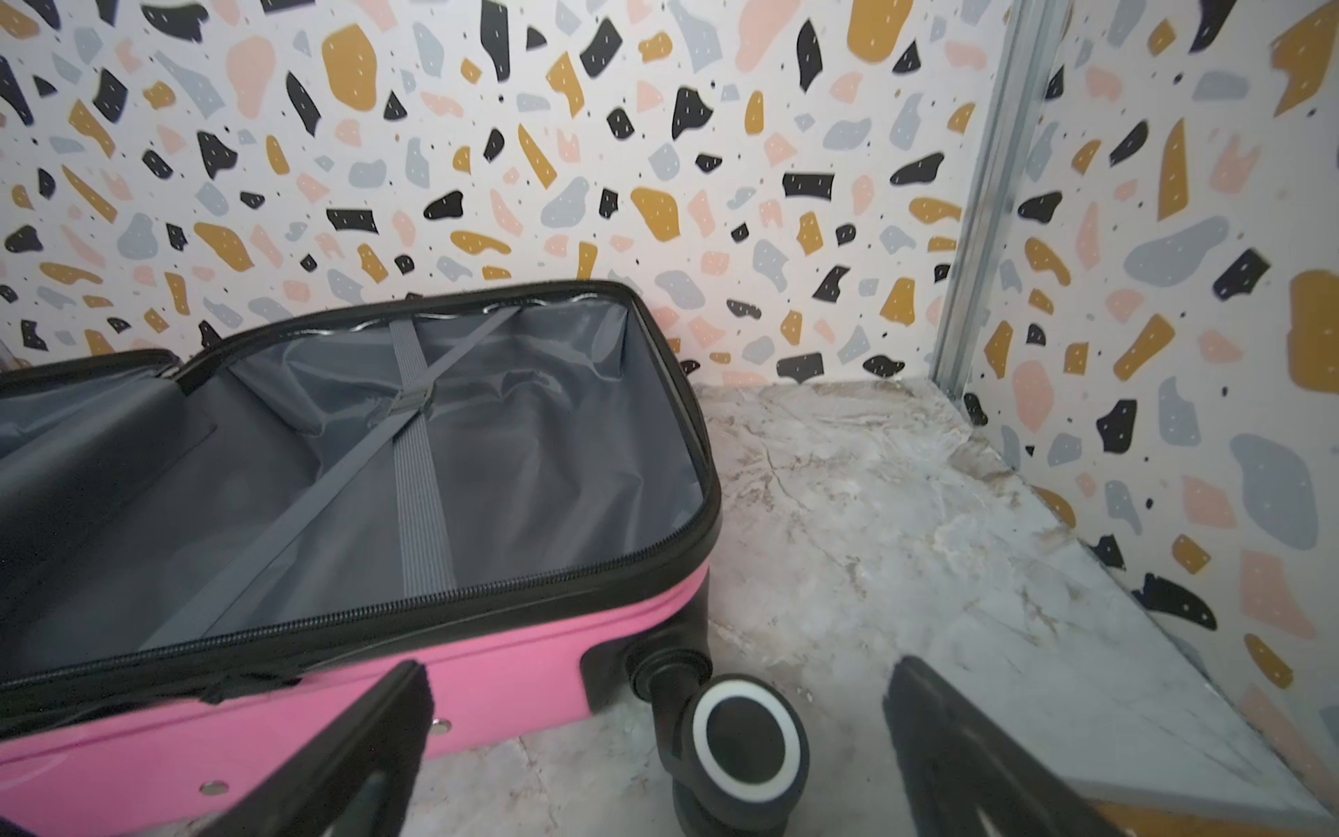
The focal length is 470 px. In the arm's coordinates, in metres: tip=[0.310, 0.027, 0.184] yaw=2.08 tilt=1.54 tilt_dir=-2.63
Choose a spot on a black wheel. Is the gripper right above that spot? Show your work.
Black wheel: at (749, 743)
Going straight down, the gripper lands: below the picture
Gap right in the picture ≈ 0.028 m
Gap up in the picture ≈ 0.053 m
Picture right, in the arm's axes = (cos(yaw), sin(yaw)) = (cos(2.08), sin(2.08)) = (-0.487, 0.873)
Picture up, in the arm's axes = (-sin(yaw), cos(yaw)) = (-0.873, -0.487)
Move = gap right × picture right + gap up × picture up = 0.028 × (-0.487, 0.873) + 0.053 × (-0.873, -0.487) = (-0.060, -0.001) m
Target = tip + move = (0.310, 0.027) + (-0.060, -0.001) = (0.250, 0.026) m
Length of the move = √((-0.060)² + (-0.001)²) = 0.060 m
Lined up (within 0.02 m)? 0.060 ≥ 0.02, so no
